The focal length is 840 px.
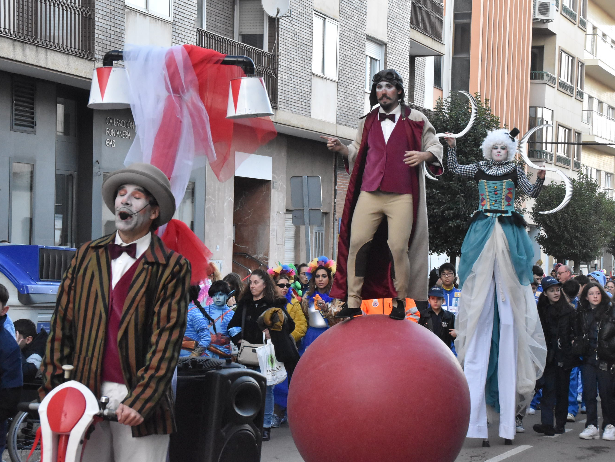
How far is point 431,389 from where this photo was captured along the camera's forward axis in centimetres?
463

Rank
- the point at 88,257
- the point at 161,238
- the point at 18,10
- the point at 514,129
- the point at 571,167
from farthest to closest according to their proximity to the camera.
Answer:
the point at 571,167, the point at 18,10, the point at 514,129, the point at 161,238, the point at 88,257

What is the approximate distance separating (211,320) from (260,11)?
40.1 ft

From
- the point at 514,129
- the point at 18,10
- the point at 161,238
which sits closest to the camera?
the point at 161,238

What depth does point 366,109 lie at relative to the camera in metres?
22.6

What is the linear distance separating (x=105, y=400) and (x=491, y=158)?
5.54 metres

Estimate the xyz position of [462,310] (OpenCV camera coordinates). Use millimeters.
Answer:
(1530, 783, 8241)

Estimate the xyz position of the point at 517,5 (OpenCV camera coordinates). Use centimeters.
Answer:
(915, -980, 3632)

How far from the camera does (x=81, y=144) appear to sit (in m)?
15.0

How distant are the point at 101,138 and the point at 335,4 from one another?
8.36 m

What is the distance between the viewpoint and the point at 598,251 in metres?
32.1

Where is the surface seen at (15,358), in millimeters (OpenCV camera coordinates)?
(-1900, 828, 5482)

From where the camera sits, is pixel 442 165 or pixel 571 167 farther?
pixel 571 167

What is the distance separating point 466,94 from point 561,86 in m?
35.3

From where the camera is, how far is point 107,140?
14921 millimetres

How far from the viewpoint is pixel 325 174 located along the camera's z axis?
2181 cm

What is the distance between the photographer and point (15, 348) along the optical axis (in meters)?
5.52

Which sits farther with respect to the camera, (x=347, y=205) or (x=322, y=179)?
(x=322, y=179)

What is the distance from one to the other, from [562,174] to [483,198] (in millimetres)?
1348

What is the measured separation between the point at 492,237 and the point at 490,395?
5.11ft

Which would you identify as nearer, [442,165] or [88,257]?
[88,257]

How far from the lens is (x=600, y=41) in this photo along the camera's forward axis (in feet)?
153

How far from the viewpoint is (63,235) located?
1461 cm
